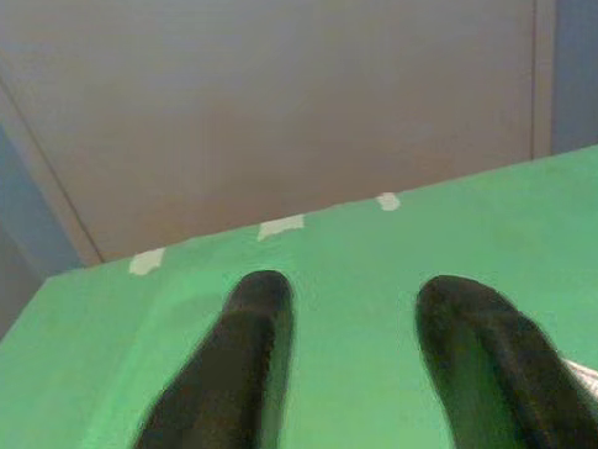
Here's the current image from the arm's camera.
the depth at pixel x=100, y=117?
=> 91.0 cm.
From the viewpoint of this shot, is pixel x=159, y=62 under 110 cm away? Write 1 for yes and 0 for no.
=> 1
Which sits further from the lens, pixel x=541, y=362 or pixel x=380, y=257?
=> Pixel x=380, y=257.
